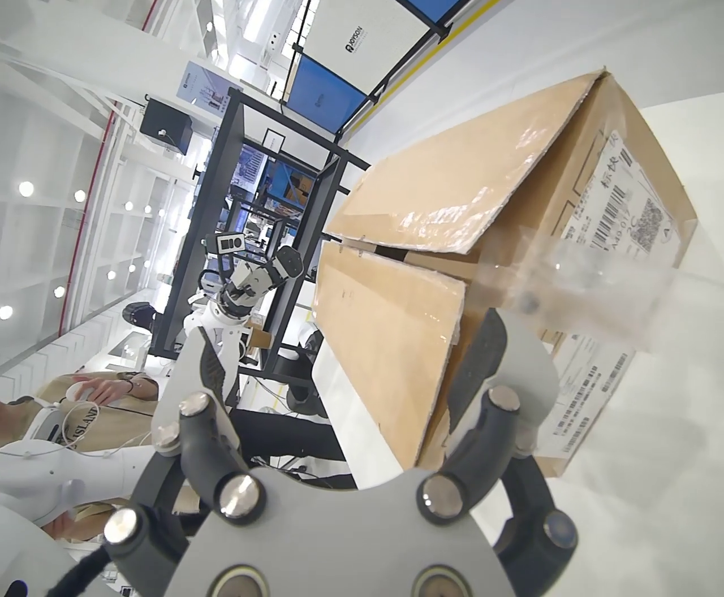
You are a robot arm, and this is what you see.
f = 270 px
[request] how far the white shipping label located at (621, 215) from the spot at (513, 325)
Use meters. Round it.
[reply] 0.13 m
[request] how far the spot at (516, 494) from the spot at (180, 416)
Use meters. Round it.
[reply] 0.10 m
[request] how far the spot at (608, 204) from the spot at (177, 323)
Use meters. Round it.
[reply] 1.05 m
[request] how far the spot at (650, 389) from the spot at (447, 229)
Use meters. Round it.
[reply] 0.20 m
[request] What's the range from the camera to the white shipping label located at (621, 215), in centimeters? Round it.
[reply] 14 cm
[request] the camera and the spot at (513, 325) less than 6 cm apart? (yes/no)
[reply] no
